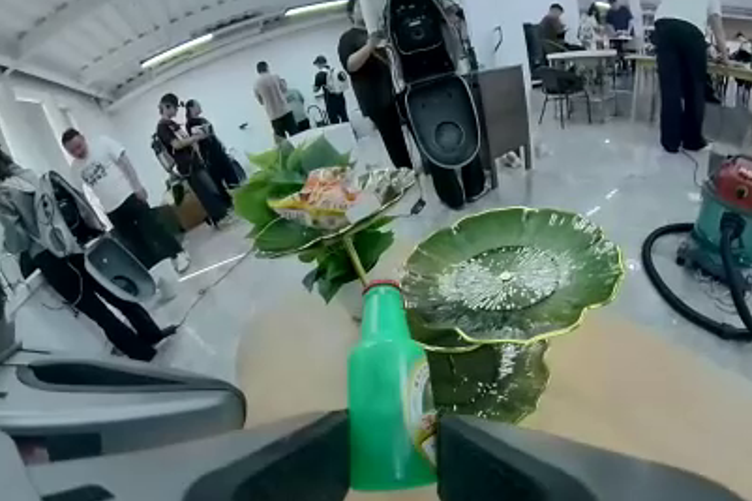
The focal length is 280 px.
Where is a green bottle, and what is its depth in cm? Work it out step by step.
Pixel: (387, 398)
Edges: (347, 385), (430, 385)
Apparent size = 430 - 347 = 83 px
Physical size ~ 3.3 cm
Distance from the camera = focal length * physical size / apparent size = 280 * 3.3 / 83 = 11.1 cm
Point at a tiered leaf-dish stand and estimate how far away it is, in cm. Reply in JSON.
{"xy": [514, 280], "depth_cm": 26.2}
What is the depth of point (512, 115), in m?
1.64
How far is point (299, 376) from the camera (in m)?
0.44
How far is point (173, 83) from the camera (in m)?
3.54
